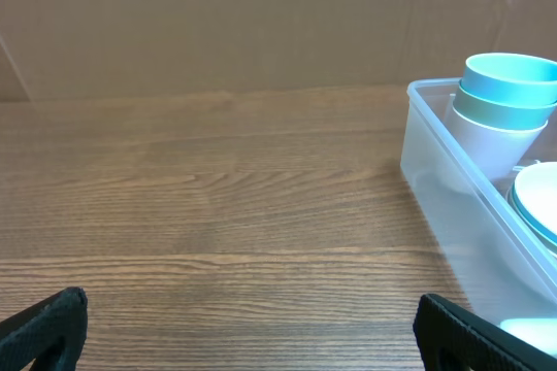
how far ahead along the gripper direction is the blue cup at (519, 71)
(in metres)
0.243 m.
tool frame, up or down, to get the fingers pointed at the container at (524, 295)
Down.
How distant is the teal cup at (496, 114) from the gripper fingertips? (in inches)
11.3 in.
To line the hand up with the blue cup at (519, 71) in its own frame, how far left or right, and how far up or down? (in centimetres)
Right: 23.9 cm / up: 3.4 cm.
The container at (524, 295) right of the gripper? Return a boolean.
True
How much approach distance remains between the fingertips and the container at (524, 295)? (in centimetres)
7.6 cm.
